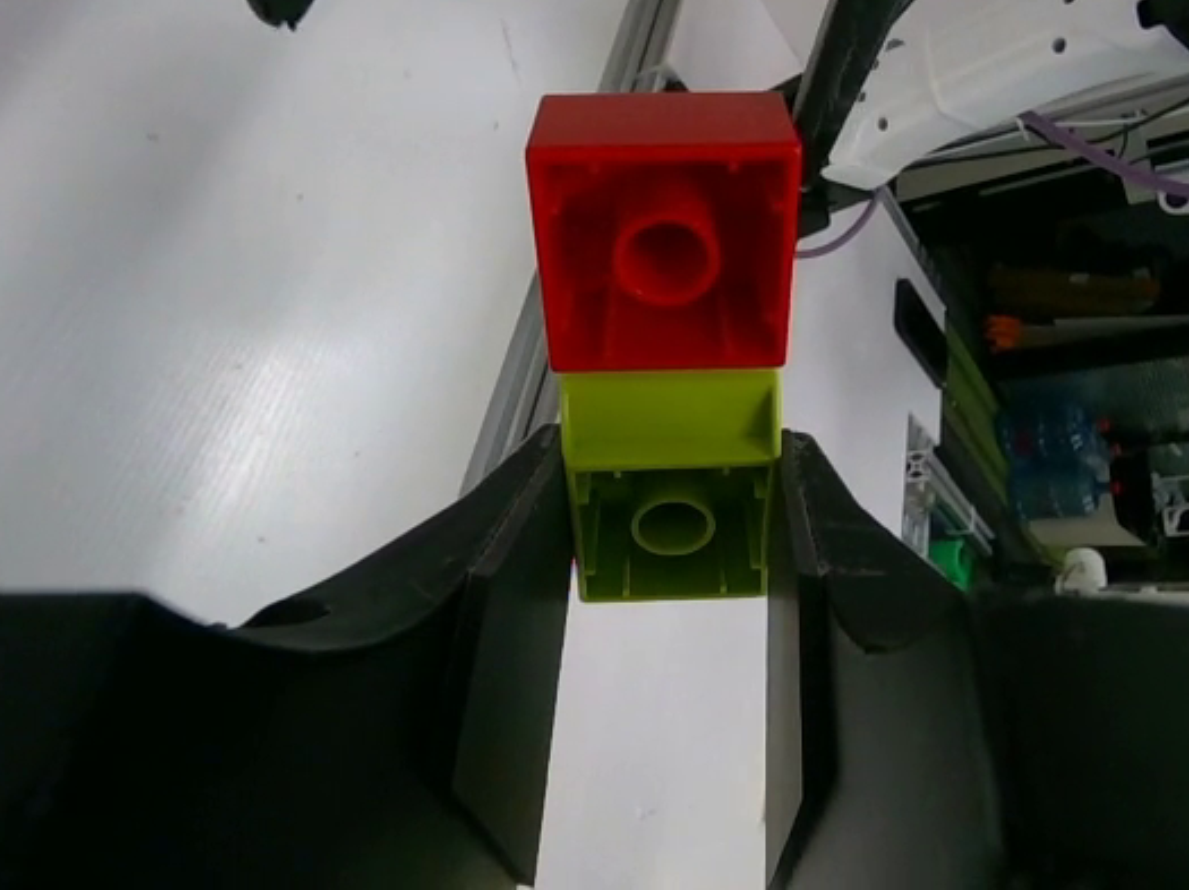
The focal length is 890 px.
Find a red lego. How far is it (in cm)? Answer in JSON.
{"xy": [664, 193], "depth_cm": 10.5}
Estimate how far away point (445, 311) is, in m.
0.449
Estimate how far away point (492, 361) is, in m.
0.471
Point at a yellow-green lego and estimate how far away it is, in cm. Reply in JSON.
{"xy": [671, 454], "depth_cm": 12.8}
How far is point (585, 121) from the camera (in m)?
0.109
